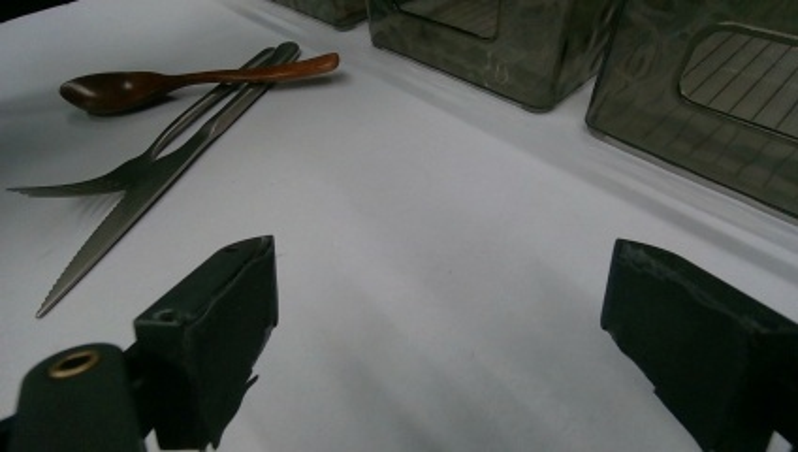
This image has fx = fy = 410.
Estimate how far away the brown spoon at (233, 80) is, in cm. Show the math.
Actual span: about 17.3 cm
Opposite edges: (65, 97), (333, 71)
Span in pixels = sqrt((333 - 65)^2 + (97 - 71)^2) = 269 px
Depth = focal length * actual span / span in pixels = 410 * 17.3 / 269 = 26.4 cm
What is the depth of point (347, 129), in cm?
23.1
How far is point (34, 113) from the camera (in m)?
0.277
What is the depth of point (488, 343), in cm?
14.0
